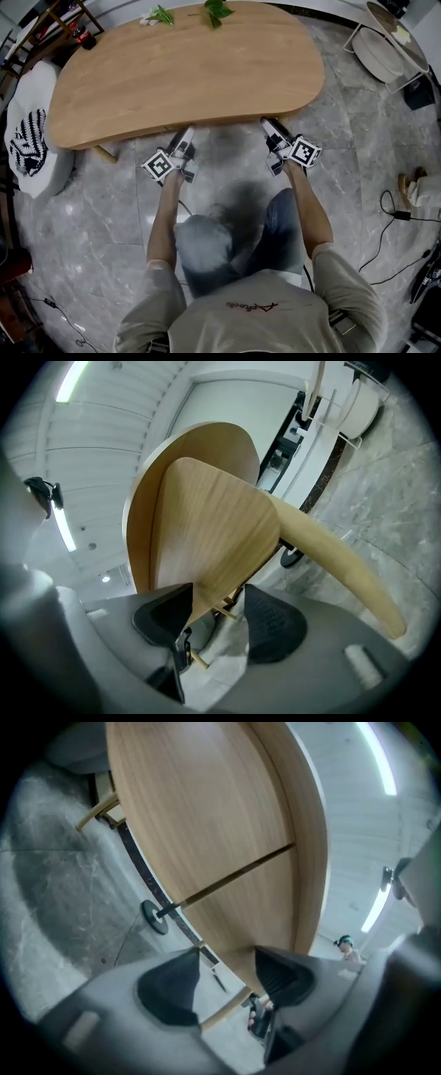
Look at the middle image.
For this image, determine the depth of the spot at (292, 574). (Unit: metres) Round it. Roughly 0.48 m.
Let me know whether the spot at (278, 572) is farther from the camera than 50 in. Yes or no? no
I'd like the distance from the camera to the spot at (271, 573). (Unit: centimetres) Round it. 73 cm or so.
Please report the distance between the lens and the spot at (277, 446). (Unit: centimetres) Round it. Close to 97 cm.
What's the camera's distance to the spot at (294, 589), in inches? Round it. It's about 15 in away.
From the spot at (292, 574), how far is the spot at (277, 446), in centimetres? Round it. Close to 141 cm.
